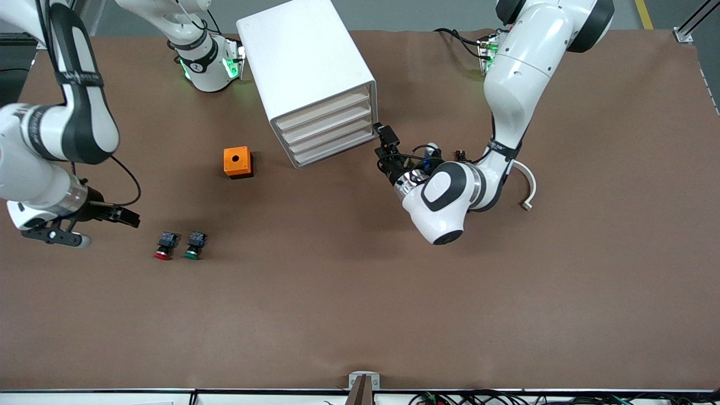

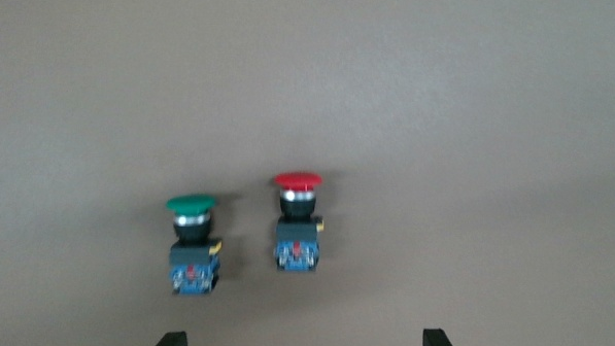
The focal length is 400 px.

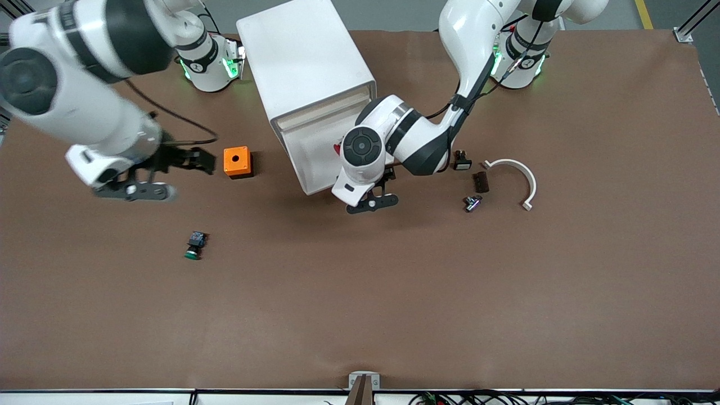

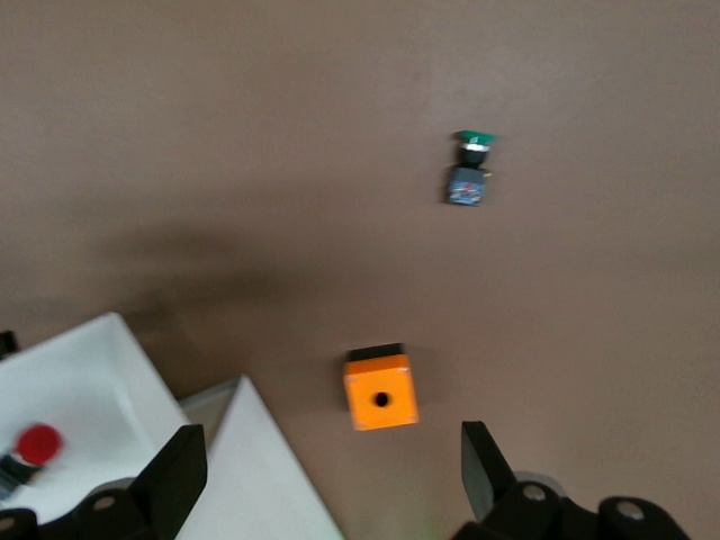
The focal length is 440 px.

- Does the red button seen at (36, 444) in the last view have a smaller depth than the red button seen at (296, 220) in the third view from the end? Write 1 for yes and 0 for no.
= 0
